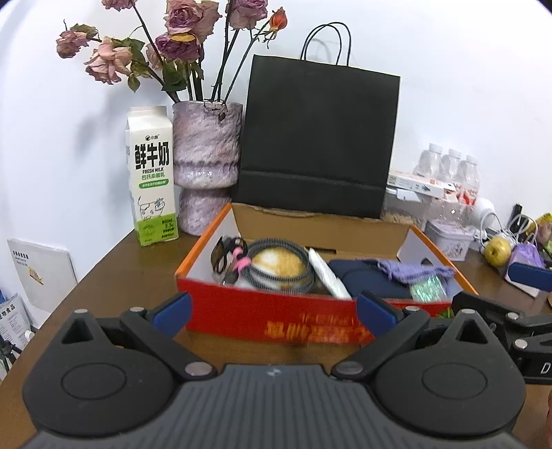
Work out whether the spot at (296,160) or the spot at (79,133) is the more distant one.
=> the spot at (79,133)
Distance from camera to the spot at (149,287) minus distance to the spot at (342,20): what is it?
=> approx. -84 millimeters
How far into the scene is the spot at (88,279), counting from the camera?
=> approx. 300 millimeters
